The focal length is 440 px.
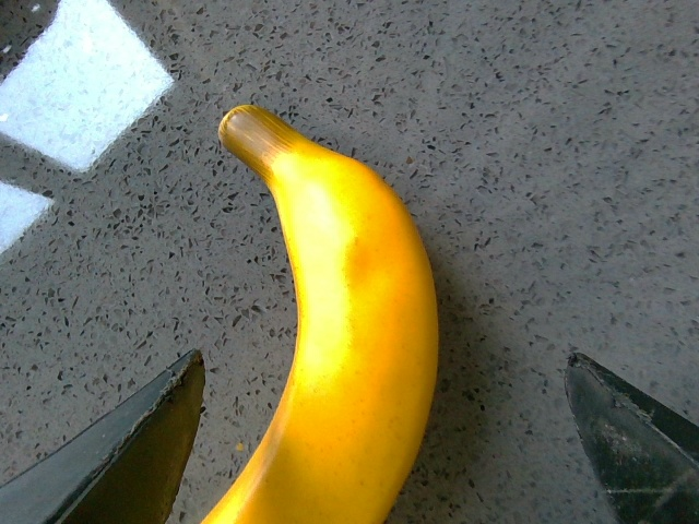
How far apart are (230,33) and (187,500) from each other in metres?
0.15

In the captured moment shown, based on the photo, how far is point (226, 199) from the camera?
0.472 feet

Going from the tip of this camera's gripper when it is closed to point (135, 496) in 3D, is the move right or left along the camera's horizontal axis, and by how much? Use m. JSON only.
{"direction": "left", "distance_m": 0.044}

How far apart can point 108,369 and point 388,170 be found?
11.1cm

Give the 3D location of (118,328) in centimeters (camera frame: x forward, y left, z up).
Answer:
(14.1, 7.5, -2.0)

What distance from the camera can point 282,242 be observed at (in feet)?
0.47

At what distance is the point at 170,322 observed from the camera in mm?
141

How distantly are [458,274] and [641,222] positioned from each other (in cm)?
6.2

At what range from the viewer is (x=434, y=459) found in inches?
5.25

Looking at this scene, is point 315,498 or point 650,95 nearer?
point 315,498

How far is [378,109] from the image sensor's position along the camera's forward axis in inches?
5.65

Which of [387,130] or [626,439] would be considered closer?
[626,439]

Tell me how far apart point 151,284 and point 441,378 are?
98 mm

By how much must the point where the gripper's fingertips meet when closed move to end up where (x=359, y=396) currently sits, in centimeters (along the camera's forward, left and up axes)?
(0.1, 0.6, -0.8)

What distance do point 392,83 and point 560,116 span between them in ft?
0.18

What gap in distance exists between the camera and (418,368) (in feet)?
0.34

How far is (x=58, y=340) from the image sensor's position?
14.1 centimetres

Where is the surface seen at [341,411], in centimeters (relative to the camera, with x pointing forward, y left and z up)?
(10.1, 0.2, -3.4)

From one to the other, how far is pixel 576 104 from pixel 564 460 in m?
0.11

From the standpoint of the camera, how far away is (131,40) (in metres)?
0.15

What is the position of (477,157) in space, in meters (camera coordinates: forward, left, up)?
(0.141, -0.042, 0.035)

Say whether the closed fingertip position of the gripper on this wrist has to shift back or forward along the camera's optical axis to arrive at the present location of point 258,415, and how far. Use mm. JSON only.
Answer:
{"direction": "forward", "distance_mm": 36}

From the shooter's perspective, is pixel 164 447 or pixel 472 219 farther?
pixel 472 219

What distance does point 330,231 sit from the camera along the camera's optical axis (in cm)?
10.8

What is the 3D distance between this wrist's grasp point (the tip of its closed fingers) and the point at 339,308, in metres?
0.02
